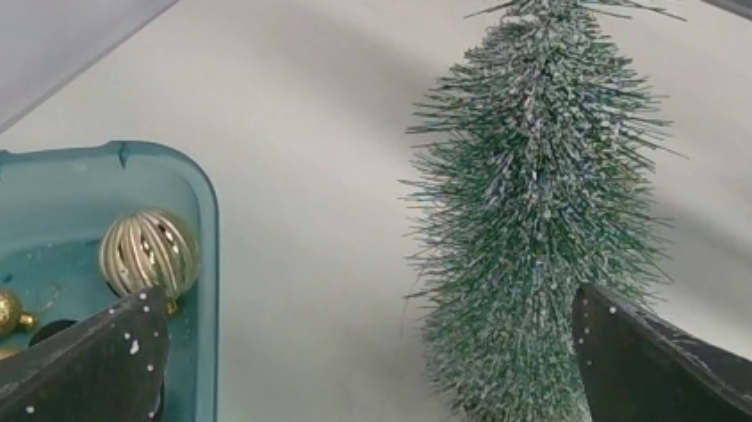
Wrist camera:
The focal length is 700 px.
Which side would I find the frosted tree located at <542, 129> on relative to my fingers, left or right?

Right

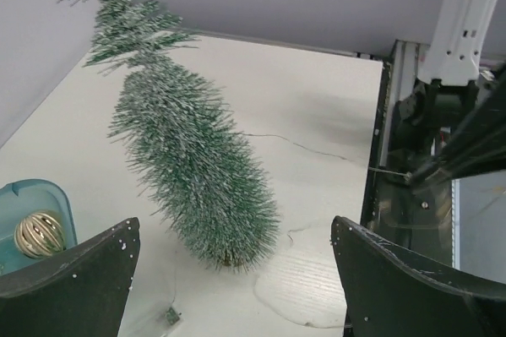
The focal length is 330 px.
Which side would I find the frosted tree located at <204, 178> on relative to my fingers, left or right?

Left

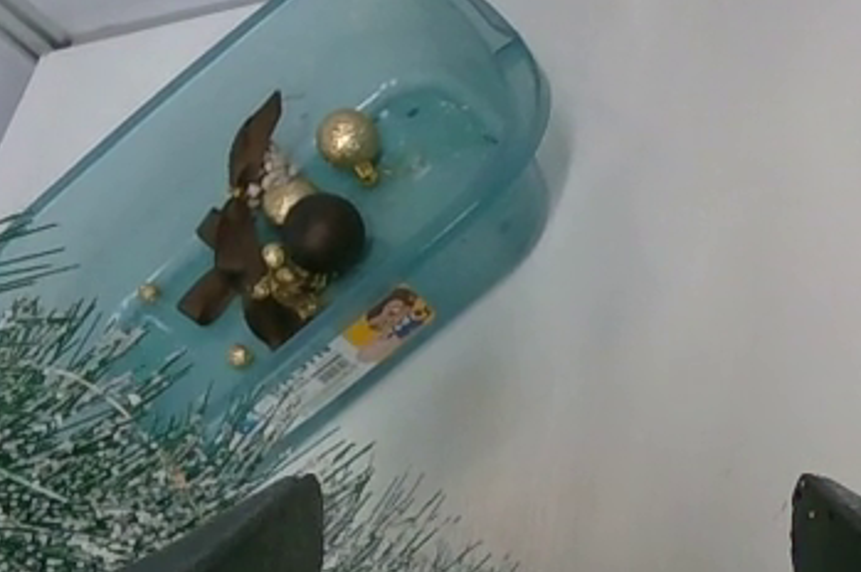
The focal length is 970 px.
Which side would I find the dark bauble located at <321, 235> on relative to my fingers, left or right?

Left

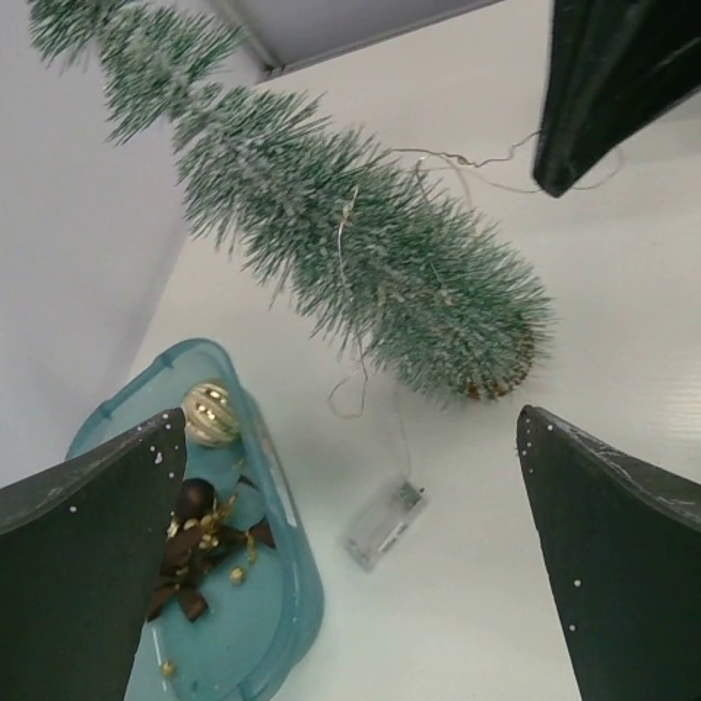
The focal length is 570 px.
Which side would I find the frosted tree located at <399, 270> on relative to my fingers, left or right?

Right

